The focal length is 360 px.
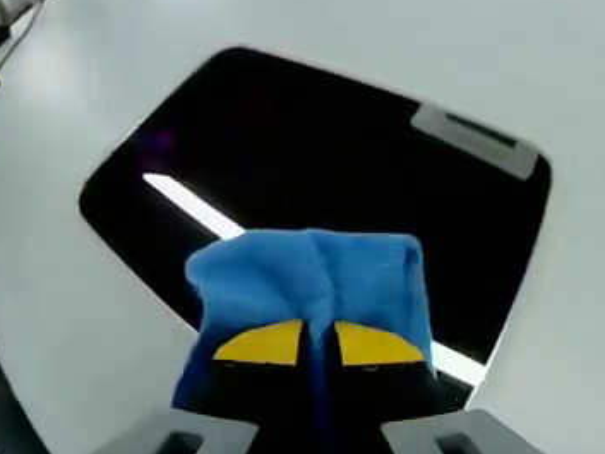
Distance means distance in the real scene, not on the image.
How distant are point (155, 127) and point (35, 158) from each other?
12.4 centimetres

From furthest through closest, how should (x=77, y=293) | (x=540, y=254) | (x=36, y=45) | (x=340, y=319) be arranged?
(x=36, y=45) → (x=77, y=293) → (x=540, y=254) → (x=340, y=319)

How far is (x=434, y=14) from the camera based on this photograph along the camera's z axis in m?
0.23

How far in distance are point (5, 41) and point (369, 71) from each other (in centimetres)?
64.2

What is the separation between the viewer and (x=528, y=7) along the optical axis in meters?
0.23

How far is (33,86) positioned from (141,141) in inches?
9.01

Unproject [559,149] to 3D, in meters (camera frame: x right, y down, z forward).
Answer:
(0.143, -0.036, 0.162)

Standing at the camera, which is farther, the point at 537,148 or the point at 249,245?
the point at 537,148

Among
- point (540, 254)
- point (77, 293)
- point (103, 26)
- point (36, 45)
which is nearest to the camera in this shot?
point (540, 254)

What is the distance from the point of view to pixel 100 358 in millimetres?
152

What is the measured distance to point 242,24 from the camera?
0.26 meters

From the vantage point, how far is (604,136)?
15.9 cm

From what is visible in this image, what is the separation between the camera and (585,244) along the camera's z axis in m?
0.14

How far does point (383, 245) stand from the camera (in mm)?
126

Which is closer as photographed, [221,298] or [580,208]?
[221,298]

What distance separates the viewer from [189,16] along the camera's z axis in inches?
11.42

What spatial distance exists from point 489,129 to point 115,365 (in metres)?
0.22

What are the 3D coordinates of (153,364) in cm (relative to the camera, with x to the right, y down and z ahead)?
(-6.7, 6.5, 14.8)

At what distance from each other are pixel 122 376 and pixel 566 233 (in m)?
0.22

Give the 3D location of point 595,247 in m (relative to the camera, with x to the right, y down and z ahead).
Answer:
(0.141, 0.018, 0.135)

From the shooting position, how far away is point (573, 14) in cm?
21.5

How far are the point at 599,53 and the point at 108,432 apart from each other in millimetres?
398

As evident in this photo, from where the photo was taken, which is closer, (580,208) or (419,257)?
(419,257)
